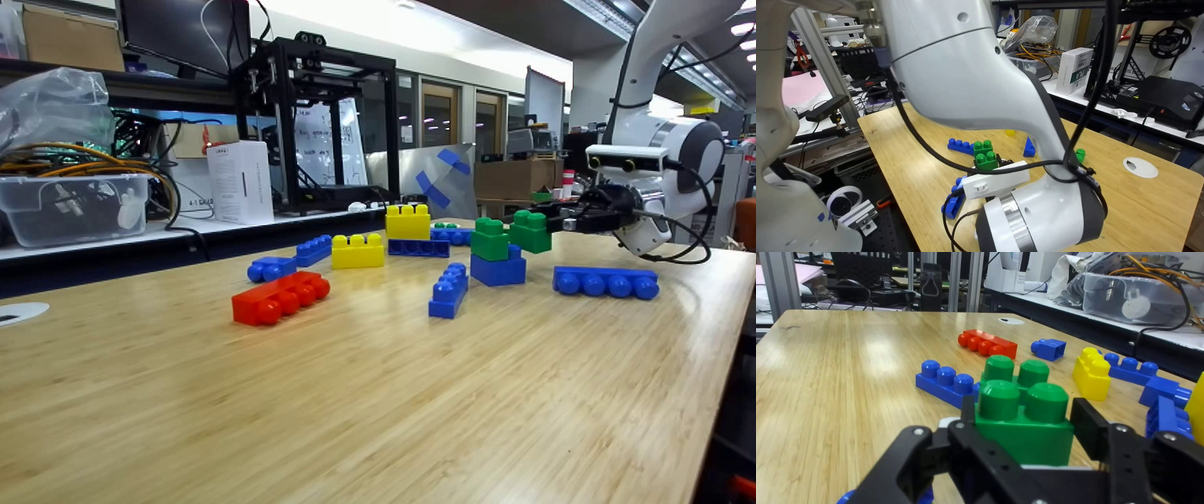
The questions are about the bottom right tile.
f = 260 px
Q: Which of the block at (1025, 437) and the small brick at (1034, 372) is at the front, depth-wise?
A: The block
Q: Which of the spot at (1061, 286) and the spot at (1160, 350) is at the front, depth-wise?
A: The spot at (1160, 350)
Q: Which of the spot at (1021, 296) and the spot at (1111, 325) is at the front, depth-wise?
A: The spot at (1111, 325)
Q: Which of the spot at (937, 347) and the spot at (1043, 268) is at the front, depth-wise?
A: The spot at (937, 347)
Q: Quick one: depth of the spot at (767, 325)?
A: 0.855 metres
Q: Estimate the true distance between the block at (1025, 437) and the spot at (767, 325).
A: 1.033 metres
